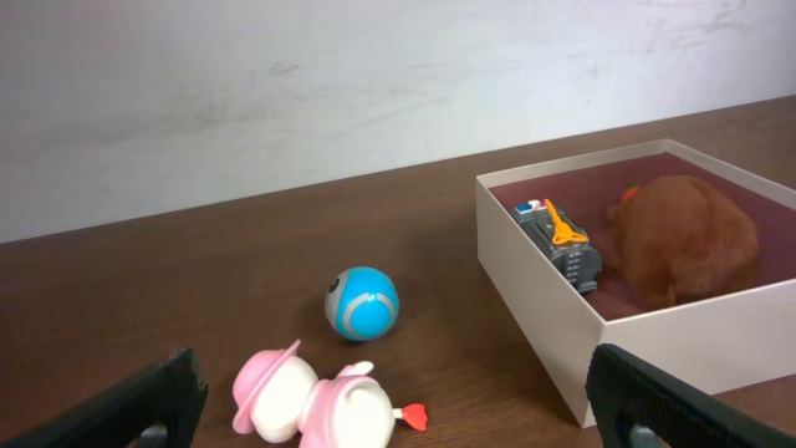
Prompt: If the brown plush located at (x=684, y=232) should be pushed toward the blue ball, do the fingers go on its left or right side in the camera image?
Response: Right

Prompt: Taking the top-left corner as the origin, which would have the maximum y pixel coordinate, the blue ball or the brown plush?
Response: The blue ball

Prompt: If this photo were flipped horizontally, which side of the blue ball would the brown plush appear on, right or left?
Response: Left

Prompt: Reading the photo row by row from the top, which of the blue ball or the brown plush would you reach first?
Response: The brown plush

